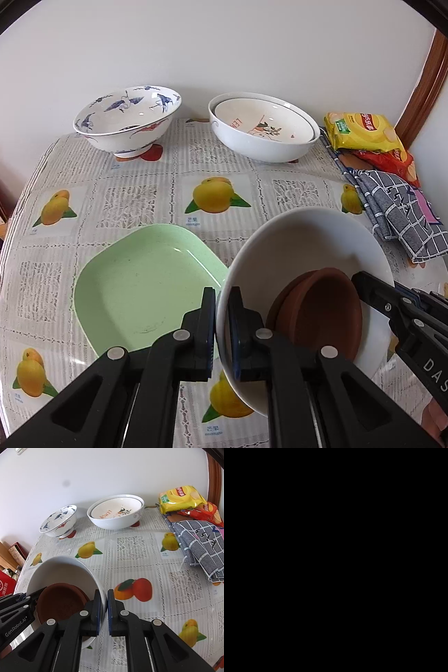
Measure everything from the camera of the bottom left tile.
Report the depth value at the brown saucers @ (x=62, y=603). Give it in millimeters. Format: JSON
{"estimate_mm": 119}
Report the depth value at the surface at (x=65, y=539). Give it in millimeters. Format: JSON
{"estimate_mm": 389}
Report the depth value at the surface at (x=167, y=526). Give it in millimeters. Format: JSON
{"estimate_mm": 306}
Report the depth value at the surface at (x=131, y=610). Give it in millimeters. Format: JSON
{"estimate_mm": 191}
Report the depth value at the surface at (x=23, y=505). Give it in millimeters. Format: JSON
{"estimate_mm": 370}
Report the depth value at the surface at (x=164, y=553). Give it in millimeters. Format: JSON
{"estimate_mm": 251}
